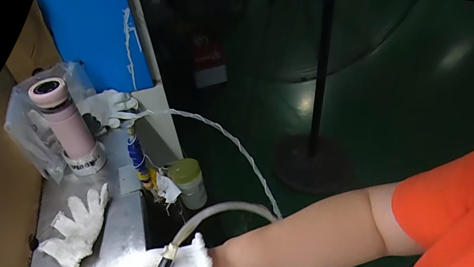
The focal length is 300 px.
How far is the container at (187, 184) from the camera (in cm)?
80.2
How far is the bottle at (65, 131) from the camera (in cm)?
67.6
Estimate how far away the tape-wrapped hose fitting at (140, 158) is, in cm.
63.2
